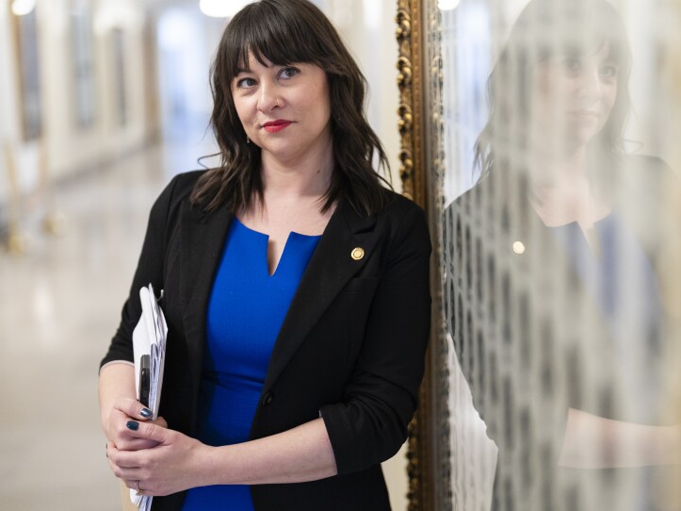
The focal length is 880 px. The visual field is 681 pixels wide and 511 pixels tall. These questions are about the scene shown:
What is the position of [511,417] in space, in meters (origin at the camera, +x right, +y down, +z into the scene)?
(0.23, 0.22, 1.18)

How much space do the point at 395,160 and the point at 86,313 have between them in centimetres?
515

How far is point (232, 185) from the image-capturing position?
1709 millimetres

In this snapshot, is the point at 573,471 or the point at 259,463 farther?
the point at 259,463

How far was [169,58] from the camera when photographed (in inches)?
507

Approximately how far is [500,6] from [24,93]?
424 inches

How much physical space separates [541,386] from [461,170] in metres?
0.58

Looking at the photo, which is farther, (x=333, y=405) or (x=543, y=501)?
(x=333, y=405)

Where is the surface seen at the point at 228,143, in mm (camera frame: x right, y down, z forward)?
(-223, -223, 1761)

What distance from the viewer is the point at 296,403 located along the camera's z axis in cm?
155

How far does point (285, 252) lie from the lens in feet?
5.27

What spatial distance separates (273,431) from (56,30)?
1157 cm

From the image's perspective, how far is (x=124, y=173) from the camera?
12.9 m

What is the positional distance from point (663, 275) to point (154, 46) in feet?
43.3

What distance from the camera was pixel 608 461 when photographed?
85cm

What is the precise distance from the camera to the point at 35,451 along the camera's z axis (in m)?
4.53

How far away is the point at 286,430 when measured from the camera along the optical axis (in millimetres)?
1550

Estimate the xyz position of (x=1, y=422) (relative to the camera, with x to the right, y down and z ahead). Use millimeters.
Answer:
(-1857, 916, 4886)

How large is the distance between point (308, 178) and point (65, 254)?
8107 mm

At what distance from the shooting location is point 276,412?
5.06ft

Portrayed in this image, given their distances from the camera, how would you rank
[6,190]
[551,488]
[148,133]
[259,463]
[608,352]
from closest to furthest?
1. [608,352]
2. [551,488]
3. [259,463]
4. [6,190]
5. [148,133]

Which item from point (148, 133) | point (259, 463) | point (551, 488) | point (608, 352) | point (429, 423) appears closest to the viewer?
point (608, 352)

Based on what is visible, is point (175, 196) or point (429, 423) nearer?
point (175, 196)
